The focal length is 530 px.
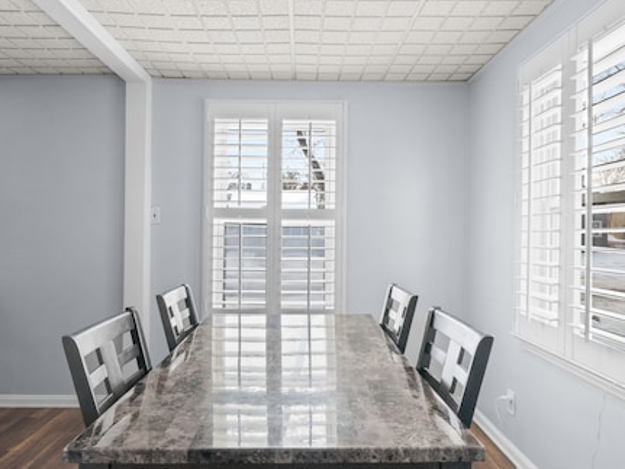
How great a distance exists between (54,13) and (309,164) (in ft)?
5.85

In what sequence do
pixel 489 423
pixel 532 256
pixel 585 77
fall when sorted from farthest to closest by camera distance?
pixel 489 423, pixel 532 256, pixel 585 77

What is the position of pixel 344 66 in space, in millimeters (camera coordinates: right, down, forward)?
(205, -1072, 3356)

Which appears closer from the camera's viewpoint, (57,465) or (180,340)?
(180,340)

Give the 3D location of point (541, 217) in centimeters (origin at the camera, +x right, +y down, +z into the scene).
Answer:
(112, -9, 256)

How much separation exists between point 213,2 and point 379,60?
3.88ft

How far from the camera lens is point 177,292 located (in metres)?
2.30

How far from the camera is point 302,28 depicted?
8.96 feet

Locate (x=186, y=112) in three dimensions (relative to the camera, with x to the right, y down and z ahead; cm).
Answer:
(-88, -85, 371)

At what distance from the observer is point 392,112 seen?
3708mm

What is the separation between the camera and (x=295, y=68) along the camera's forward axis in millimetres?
3419

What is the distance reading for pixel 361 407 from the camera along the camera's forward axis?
48.0 inches

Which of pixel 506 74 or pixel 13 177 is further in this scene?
pixel 13 177

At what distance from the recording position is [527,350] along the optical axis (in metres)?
2.67

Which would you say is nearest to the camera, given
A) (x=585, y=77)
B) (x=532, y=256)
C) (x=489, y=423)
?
(x=585, y=77)

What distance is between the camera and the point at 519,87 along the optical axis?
9.18 feet

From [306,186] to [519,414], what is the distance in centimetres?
195

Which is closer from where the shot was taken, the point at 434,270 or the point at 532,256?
the point at 532,256

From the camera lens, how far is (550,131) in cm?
249

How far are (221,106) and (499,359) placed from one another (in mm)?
2453

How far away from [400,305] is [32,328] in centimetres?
275

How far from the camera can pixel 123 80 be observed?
3.66 m

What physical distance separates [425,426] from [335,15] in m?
2.08
